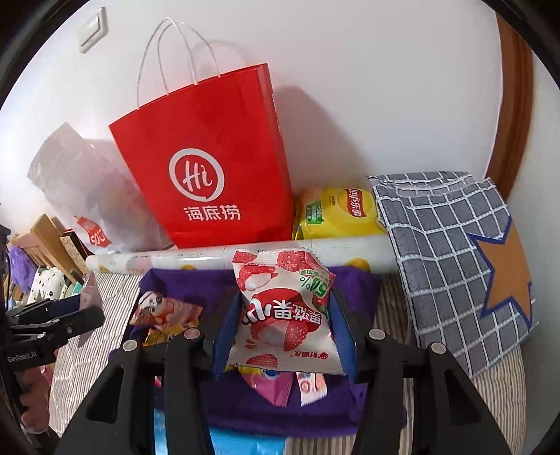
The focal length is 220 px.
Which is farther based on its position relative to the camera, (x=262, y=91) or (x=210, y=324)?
(x=262, y=91)

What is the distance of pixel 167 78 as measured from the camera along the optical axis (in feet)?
0.801

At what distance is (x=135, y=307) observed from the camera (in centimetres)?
26.5

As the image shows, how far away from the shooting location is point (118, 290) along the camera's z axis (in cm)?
33.5

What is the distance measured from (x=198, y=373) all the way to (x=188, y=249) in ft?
0.927

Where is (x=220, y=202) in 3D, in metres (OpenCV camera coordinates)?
(-0.088, -0.048, 0.289)

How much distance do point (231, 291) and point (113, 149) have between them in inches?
16.84

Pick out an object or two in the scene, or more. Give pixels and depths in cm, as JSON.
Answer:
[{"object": "yellow chip bag", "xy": [336, 210], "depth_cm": 33.9}, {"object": "grey checked bag", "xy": [448, 252], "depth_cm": 23.7}, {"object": "red-and-white lychee snack packet", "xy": [280, 315], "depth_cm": 9.8}, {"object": "purple cloth", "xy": [182, 284], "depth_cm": 31.2}, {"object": "red paper bag", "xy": [210, 175], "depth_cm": 25.8}]

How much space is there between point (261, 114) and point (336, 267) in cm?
20.5

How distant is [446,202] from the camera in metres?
0.276

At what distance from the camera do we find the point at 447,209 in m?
0.271

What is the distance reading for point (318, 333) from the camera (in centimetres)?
9.7

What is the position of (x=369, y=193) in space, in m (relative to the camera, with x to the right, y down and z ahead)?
(0.152, -0.078, 0.358)

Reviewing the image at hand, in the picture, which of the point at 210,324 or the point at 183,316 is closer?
the point at 210,324

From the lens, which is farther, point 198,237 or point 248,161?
point 198,237

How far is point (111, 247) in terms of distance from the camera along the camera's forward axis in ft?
1.086

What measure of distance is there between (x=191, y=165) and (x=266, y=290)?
0.708 ft

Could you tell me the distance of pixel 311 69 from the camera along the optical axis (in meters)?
0.245
